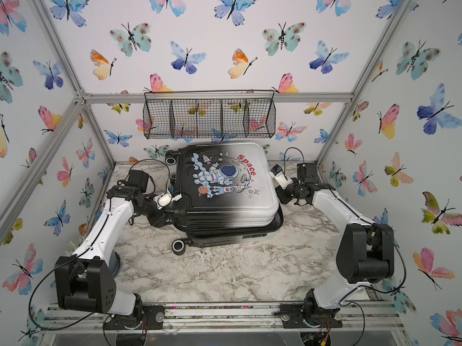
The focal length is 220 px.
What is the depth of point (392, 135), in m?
0.78
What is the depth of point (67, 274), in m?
0.41
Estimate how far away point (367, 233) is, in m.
0.50
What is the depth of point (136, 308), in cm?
66.3
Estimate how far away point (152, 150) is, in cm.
121.3
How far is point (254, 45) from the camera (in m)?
0.82
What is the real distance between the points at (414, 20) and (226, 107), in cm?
66.4
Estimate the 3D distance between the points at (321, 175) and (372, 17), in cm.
71.9
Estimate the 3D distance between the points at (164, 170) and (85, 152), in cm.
39.1
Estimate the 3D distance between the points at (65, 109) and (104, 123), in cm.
20.1
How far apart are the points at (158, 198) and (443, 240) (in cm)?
83.6
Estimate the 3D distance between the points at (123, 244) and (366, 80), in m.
1.21
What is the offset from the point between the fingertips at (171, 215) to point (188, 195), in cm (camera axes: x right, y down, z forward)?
6.5, -7.7, -2.6
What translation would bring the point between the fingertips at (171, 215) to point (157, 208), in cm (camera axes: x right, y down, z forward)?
-3.3, -3.9, -9.6
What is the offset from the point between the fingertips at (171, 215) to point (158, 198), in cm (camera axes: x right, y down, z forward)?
-3.2, -7.1, -9.5
